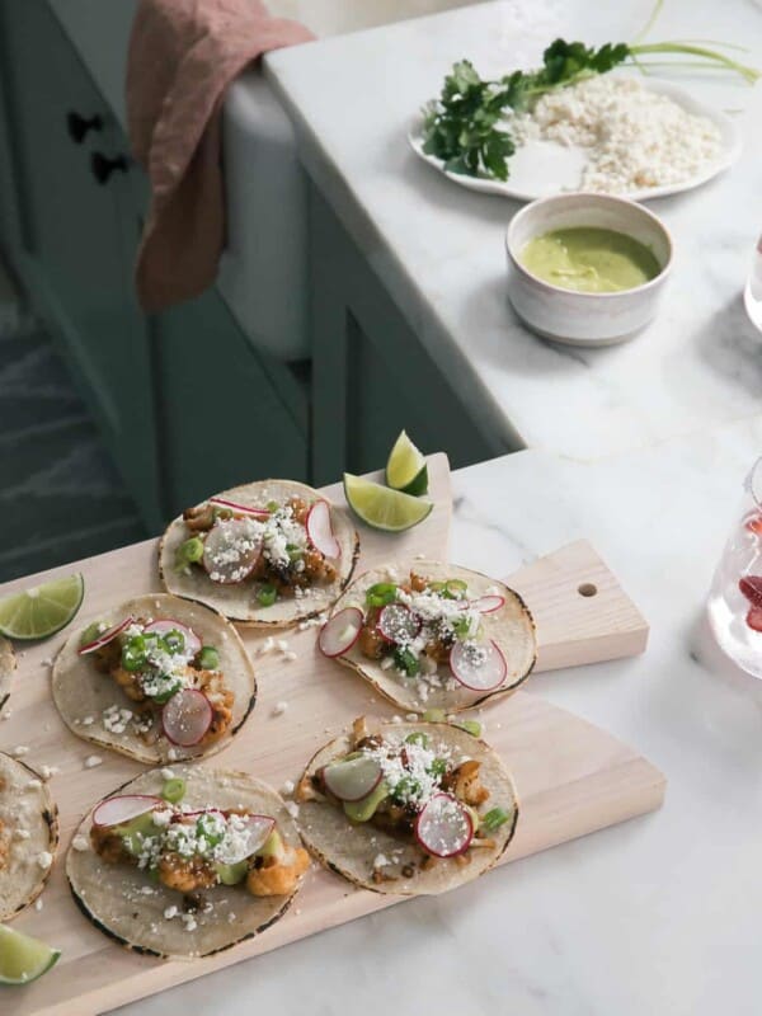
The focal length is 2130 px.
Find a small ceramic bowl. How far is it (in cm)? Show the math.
Position in the image: (578, 305)
Endpoints: (560, 340), (611, 197)
Size in the image = √((611 - 560)² + (340 - 197)²) = 152 px
Actual size ≈ 10.5 cm
Depth = focal length × actual size / size in the image = 2130 × 10.5 / 152 = 147.1 cm
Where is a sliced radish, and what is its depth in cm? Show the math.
Position in the image: (125, 809)
Endpoints: (93, 817), (165, 802)
Size in the image = √((165 - 93)² + (817 - 802)²) = 74 px
Actual size ≈ 4.2 cm
Depth = focal length × actual size / size in the image = 2130 × 4.2 / 74 = 120.9 cm
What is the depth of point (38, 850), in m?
1.198
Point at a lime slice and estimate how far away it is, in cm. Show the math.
Position in the image: (384, 504)
Endpoints: (344, 490), (423, 518)
Size in the image = √((423 - 344)² + (518 - 490)²) = 84 px
Actual size ≈ 5.4 cm
Depth = focal length × actual size / size in the image = 2130 × 5.4 / 84 = 136.9 cm
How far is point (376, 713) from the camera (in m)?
1.272
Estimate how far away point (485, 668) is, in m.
1.276
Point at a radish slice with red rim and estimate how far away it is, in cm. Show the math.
Position in the image: (445, 827)
Endpoints: (438, 794), (450, 856)
Size in the image = √((450 - 438)² + (856 - 794)²) = 63 px
Actual size ≈ 3.6 cm
Depth = focal length × actual size / size in the image = 2130 × 3.6 / 63 = 121.7 cm
